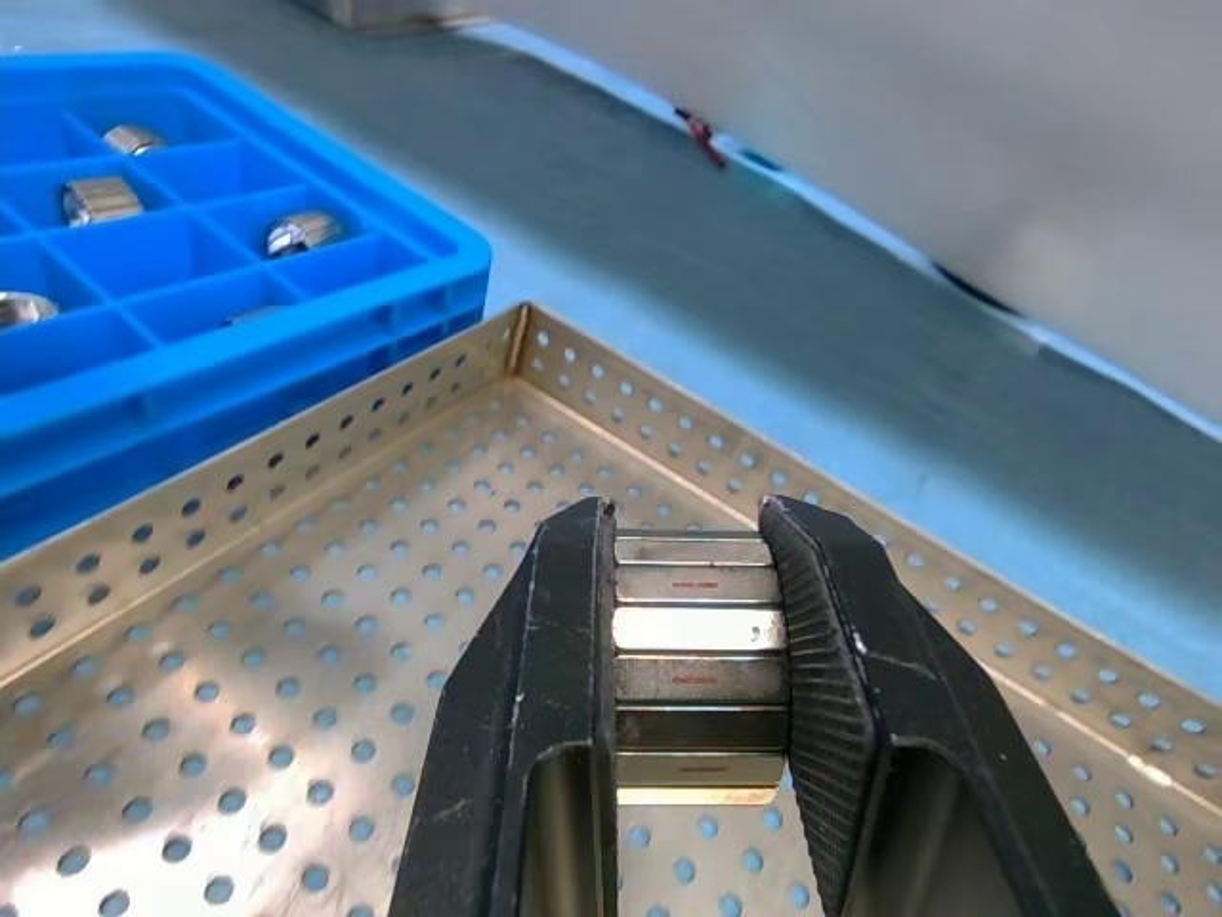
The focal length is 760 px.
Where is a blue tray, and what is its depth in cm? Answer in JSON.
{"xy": [125, 390], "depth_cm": 19.9}
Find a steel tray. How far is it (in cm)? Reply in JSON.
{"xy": [231, 650], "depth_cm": 21.1}
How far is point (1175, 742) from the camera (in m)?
0.267
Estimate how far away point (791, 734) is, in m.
0.077
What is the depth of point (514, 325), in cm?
31.7
